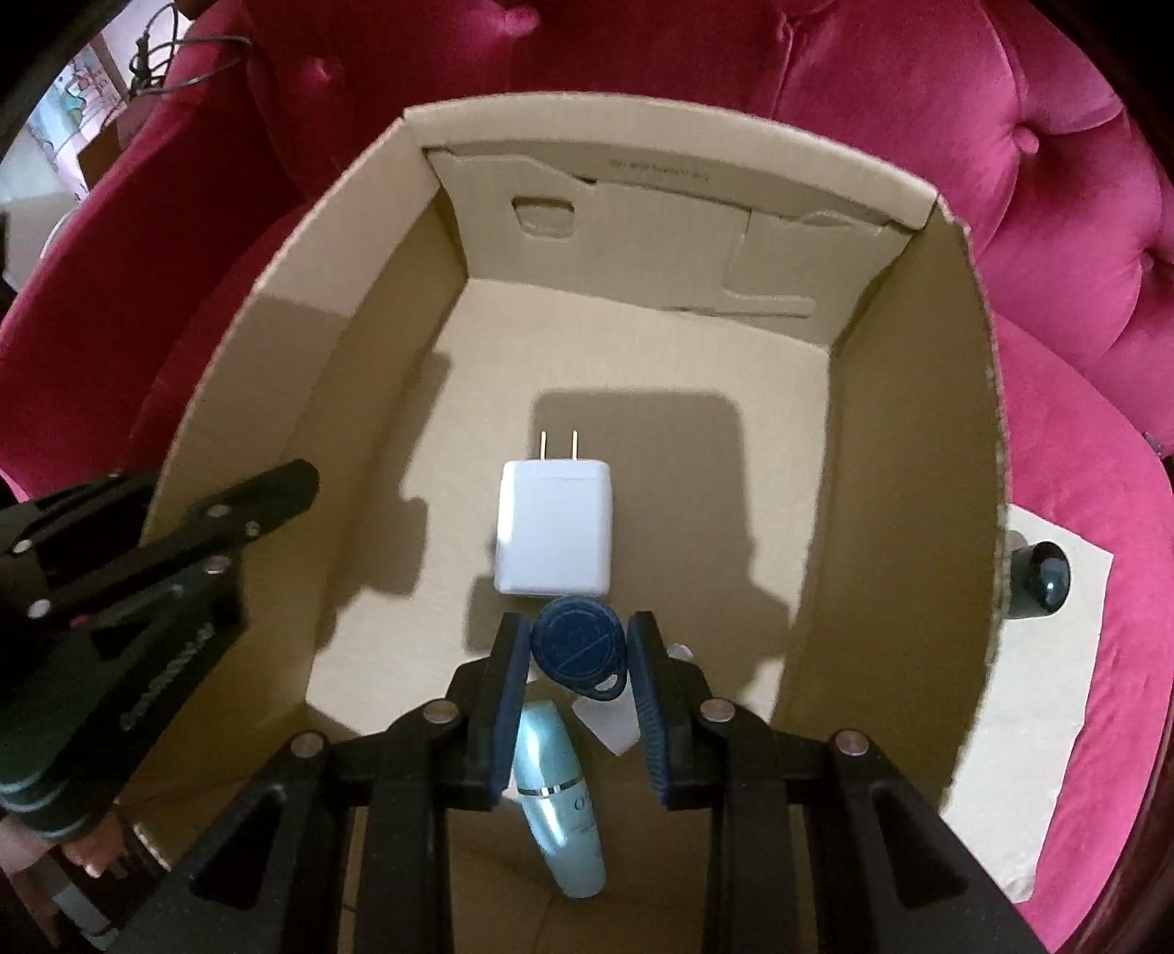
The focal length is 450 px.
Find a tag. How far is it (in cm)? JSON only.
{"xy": [580, 642], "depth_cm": 11.9}
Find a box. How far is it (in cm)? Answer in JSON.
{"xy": [902, 411], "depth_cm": 12.3}
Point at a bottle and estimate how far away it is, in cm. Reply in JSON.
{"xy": [561, 800], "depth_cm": 13.8}
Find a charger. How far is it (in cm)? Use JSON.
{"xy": [554, 532], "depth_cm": 16.2}
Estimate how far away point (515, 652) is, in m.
0.100
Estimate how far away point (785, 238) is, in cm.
14.6
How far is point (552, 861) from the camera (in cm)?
13.3
